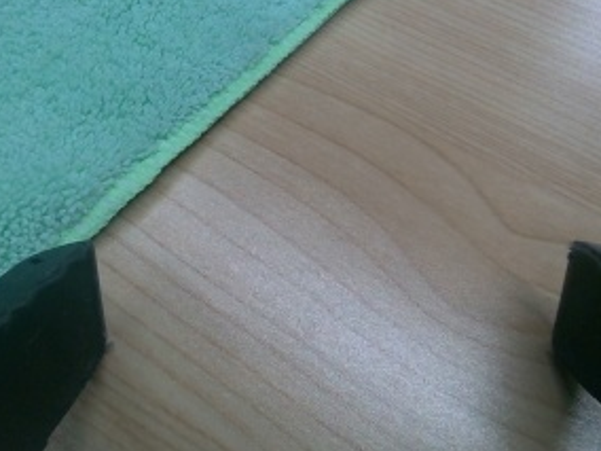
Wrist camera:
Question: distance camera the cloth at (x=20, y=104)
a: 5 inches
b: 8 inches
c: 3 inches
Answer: a

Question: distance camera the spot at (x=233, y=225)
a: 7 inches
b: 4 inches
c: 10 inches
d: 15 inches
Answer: b

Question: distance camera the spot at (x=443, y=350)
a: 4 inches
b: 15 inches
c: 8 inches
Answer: a

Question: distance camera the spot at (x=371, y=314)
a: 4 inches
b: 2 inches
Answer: a

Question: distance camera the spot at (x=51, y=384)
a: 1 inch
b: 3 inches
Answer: b

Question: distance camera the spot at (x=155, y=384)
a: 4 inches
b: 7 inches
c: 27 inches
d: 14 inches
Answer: a

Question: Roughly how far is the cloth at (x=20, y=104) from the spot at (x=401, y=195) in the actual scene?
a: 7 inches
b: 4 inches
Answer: b

